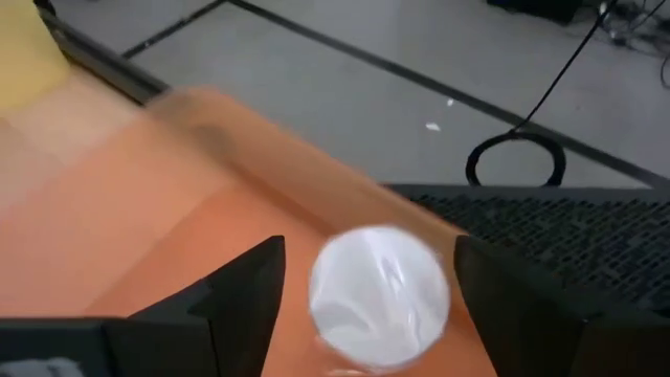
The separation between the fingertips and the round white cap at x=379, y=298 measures 16 millimeters.
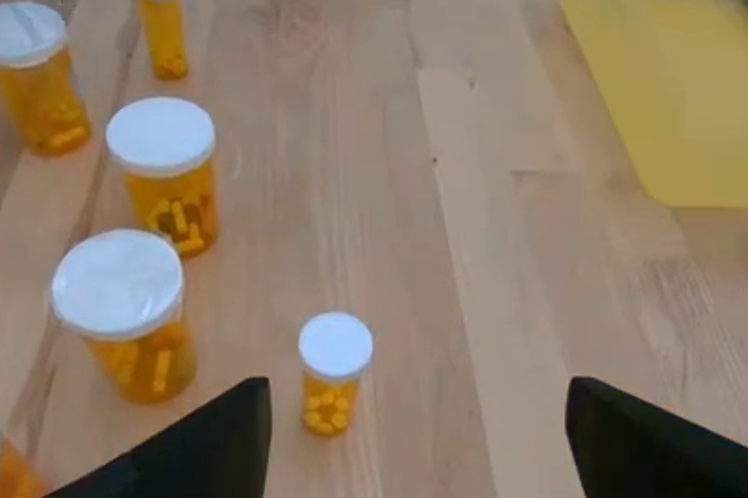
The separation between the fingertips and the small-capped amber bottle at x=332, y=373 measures 98 millimeters.
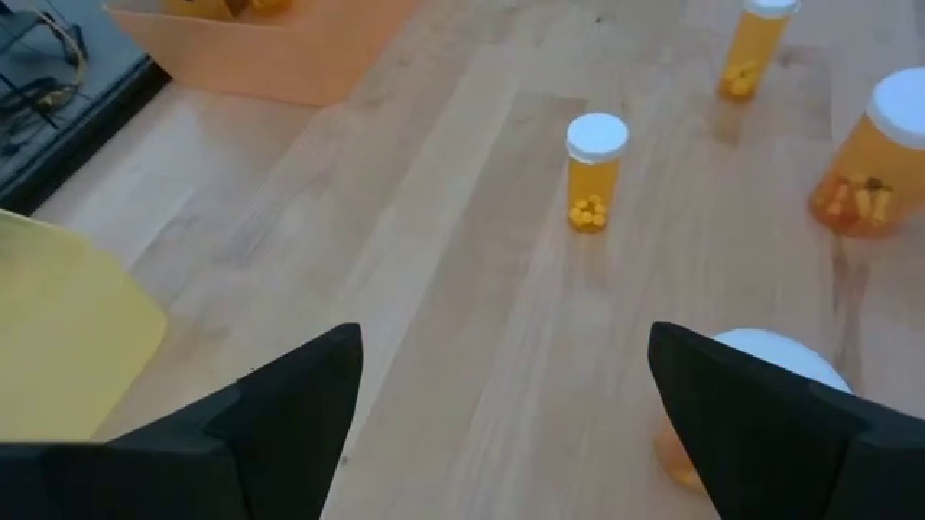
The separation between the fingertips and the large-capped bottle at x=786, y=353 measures 92 millimeters.
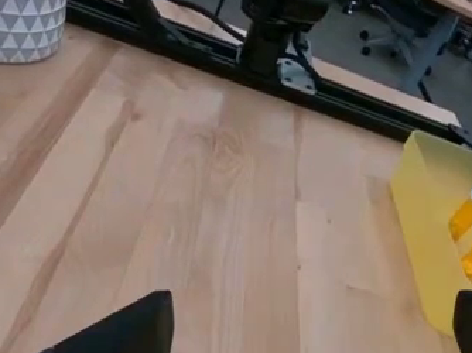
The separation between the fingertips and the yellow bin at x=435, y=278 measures 347 millimeters.
